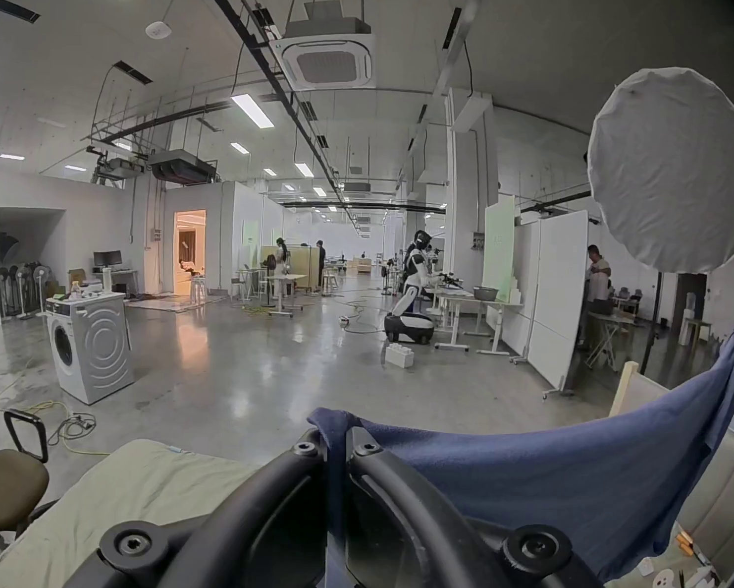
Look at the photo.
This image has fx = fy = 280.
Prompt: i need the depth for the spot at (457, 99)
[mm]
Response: approx. 4844 millimetres

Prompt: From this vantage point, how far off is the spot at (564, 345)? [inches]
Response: approx. 92.7 inches

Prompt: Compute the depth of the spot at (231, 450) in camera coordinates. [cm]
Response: approx. 144.1 centimetres

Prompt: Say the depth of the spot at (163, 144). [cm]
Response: approx. 511.8 centimetres

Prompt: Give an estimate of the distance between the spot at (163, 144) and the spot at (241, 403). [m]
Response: approx. 6.868 metres

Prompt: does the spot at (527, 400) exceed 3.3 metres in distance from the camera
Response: nope

